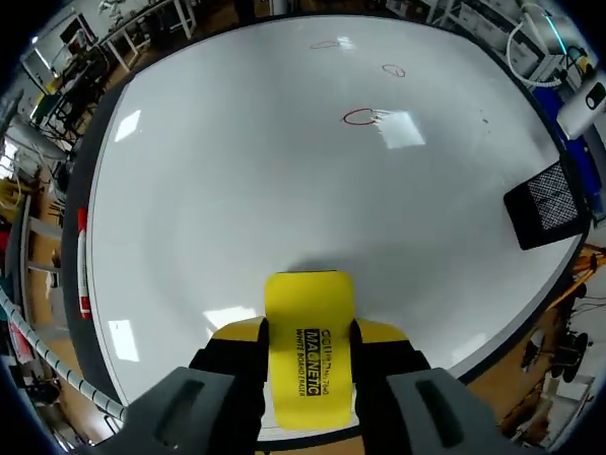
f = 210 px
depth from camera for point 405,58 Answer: approximately 22.1 centimetres
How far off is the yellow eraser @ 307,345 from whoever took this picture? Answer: approximately 9.5 centimetres
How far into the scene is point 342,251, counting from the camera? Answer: approximately 15.7 centimetres
